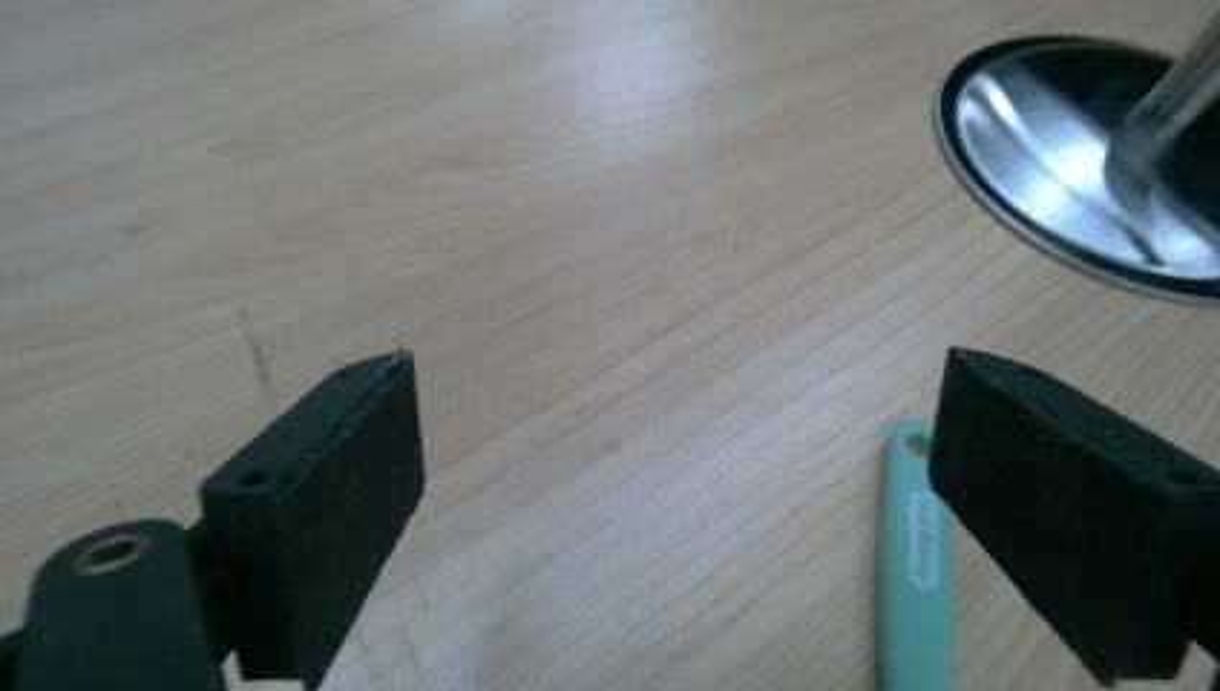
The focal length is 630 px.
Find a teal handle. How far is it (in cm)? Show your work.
Location: (916, 525)
Edge pixels: (881, 555), (953, 555)
Size in pixels = 953 - 881 = 72 px
Actual size ≈ 1.7 cm
Depth = focal length × actual size / size in pixels = 630 × 1.7 / 72 = 14.9 cm
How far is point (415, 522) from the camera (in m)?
0.158
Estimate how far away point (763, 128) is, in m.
0.242
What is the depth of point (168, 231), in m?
0.209
